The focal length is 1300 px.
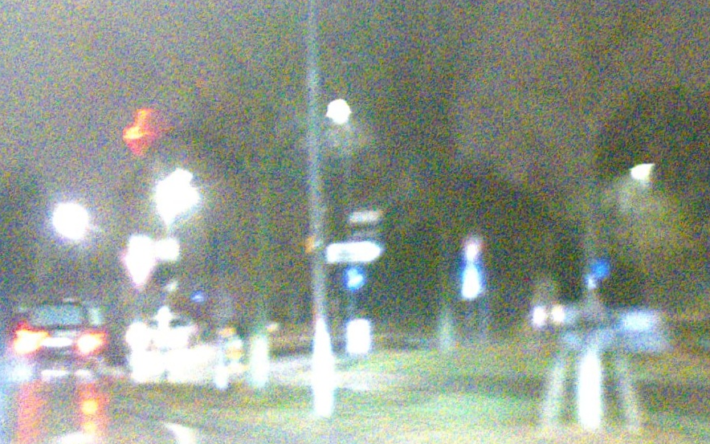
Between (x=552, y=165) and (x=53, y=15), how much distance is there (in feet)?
41.9

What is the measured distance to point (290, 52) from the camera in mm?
22680

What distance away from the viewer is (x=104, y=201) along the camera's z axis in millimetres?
27380

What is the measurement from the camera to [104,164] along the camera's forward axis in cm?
2739

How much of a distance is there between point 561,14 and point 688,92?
1.70 m

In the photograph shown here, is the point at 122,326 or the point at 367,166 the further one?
the point at 367,166

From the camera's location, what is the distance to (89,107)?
2391 cm

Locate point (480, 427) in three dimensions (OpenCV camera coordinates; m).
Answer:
(1.48, 2.32, 15.24)

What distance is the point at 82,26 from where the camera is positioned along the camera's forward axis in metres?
21.2

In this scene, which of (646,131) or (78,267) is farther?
(78,267)

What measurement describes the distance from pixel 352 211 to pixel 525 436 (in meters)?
22.9

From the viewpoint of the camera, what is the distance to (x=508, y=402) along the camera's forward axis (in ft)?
63.3

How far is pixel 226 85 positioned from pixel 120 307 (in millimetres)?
8830

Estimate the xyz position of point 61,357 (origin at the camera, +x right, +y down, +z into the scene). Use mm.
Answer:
(-7268, 3208, 32096)

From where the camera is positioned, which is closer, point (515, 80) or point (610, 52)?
point (610, 52)

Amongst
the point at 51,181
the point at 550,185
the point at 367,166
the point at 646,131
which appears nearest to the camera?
the point at 646,131

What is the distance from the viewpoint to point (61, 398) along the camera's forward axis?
105ft

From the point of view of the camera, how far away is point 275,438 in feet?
52.8

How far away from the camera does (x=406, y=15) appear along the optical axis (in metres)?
24.1

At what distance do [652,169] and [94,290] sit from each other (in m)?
16.0

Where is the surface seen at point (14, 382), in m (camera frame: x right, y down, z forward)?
(-8.44, 3.80, 32.11)

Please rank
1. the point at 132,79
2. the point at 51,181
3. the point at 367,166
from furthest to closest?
the point at 367,166 > the point at 51,181 > the point at 132,79

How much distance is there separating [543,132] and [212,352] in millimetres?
14400
